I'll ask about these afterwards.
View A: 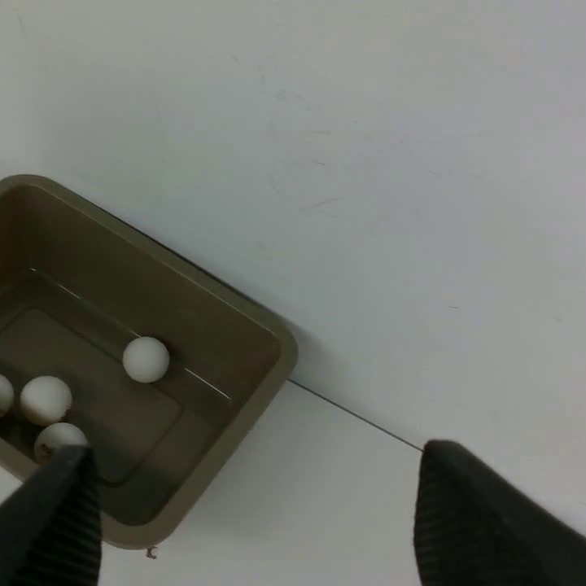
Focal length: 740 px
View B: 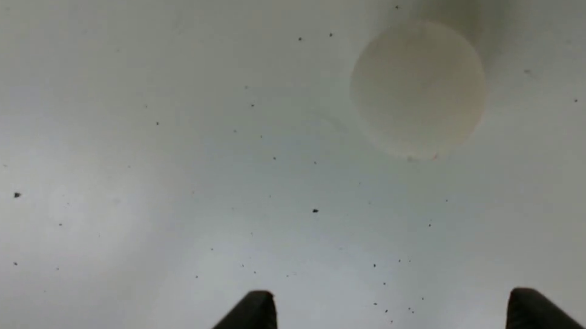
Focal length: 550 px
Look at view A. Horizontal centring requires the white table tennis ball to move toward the right.
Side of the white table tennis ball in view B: right.
